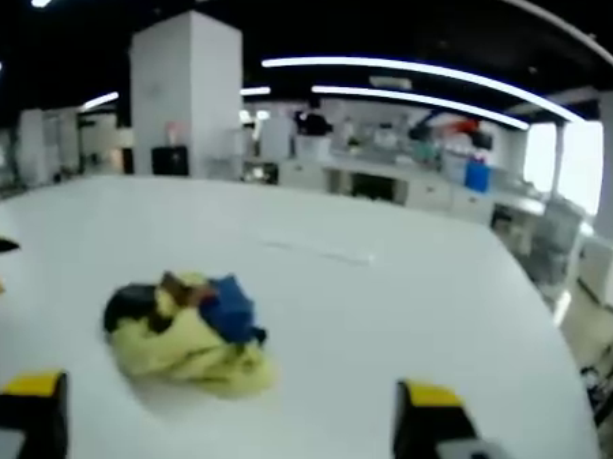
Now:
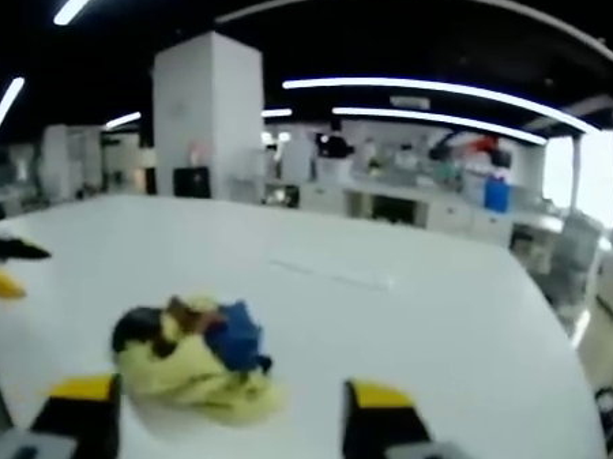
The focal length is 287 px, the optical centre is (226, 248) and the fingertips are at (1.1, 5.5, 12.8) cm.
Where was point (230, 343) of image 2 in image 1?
[224, 316]
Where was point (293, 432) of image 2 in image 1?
[291, 403]
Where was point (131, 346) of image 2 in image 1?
[124, 324]
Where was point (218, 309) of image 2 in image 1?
[209, 284]
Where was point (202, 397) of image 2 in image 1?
[199, 371]
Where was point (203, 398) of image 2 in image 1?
[201, 373]
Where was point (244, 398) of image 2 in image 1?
[241, 371]
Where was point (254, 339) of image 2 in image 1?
[247, 312]
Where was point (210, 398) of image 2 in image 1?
[207, 372]
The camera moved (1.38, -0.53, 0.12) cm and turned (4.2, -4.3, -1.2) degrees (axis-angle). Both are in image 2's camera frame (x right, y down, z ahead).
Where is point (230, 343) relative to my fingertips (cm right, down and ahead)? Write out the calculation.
Match in image 1: (224, 316)
Lens distortion: small
With the camera's turn undone = (224, 316) rotated by (-4.2, 4.3, 1.2) degrees = (244, 339)
Parallax in x = 244 - 230 = 14 px
Pixels from centre = 244 - 226 = 18 px
Depth = (focal length * move right - pixels from centre * move ahead) / parallax = (287 * 1.38 - 18 * 0.12) / 14 = (396.06 - 2.16) / 14 = 393.9 / 14 = 28.1 cm
Right of the camera: about 0.5 cm
Down from the camera: about 9.7 cm
Offset = (right, down, depth) - fingertips = (0.5, 9.7, 28.1) - (1.1, 5.5, 12.8) = (-0.6, 4.2, 15.3) cm
If I closed now, would that point be between the fingertips? no
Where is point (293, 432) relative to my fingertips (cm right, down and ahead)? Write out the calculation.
Match in image 1: (291, 403)
Lens distortion: too large to triangulate
Depth by eye: about 22.4 cm
Right of the camera: about 6.3 cm
Down from the camera: about 17.3 cm
Offset = (right, down, depth) - fingertips = (6.3, 17.3, 22.4) - (1.1, 5.5, 12.8) = (5.2, 11.8, 9.6) cm
If I closed now, would that point be between the fingertips? no
